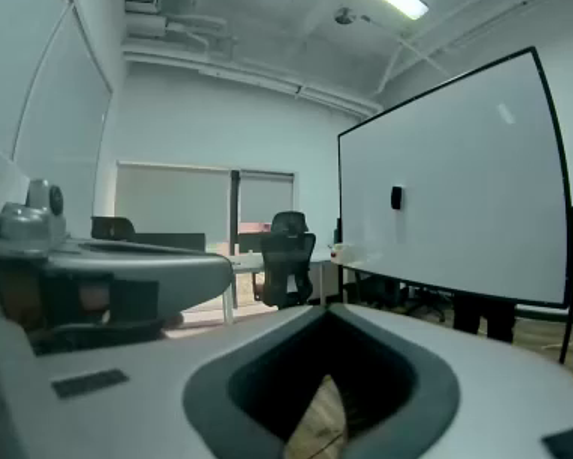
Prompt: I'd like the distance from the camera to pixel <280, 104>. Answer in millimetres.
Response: It's 2866 mm away.

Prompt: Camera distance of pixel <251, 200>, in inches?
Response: Roughly 113.1 in.

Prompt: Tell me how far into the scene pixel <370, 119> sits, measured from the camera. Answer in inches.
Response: That's 43.9 in.

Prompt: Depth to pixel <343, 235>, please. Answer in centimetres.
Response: 140.4 cm, roughly.

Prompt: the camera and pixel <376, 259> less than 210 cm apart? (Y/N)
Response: Y.

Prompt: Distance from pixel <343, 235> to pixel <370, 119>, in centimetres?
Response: Close to 72.5 cm.

